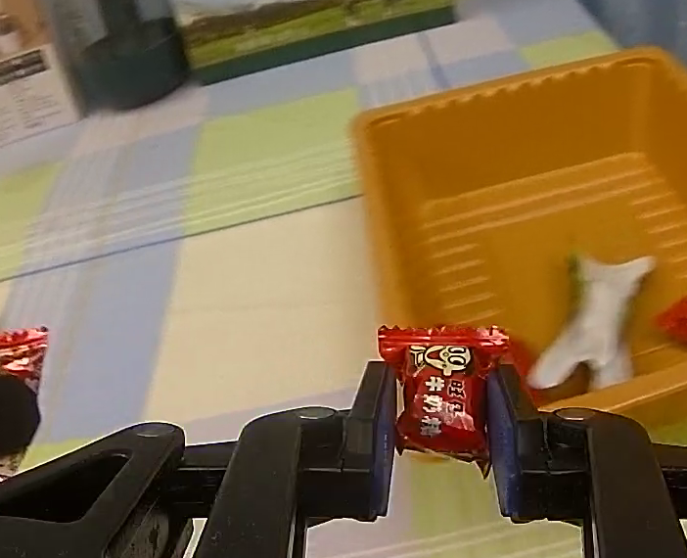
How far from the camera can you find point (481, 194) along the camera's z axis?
480mm

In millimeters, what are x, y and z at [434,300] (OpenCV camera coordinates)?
(49, 12, 399)

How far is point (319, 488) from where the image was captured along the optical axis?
0.305 feet

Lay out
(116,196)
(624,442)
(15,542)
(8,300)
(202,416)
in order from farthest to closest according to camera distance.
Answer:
1. (116,196)
2. (8,300)
3. (202,416)
4. (624,442)
5. (15,542)

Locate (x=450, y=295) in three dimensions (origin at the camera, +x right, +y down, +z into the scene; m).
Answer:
(0.061, 0.009, 0.418)

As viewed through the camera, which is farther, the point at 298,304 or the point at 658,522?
the point at 298,304

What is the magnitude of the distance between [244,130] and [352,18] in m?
0.175

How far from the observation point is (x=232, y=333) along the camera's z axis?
17.50 inches

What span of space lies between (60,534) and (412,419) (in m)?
0.085

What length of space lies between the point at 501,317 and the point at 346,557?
158mm

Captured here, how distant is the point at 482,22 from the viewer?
700 mm

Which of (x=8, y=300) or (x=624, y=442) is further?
(x=8, y=300)

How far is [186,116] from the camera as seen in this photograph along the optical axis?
2.272 feet

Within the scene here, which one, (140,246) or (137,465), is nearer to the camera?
(137,465)

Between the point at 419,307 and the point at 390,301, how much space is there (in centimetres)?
3.0

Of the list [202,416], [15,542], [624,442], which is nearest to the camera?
[15,542]

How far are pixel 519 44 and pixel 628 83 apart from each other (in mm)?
211

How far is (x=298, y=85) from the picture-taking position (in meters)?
0.685

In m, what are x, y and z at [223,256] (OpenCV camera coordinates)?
(-0.083, -0.014, 0.505)

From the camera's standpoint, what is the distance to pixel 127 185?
24.34 inches

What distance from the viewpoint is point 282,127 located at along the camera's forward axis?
62.6cm

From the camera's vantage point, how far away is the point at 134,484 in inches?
3.19

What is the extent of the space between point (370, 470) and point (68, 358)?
0.415 metres
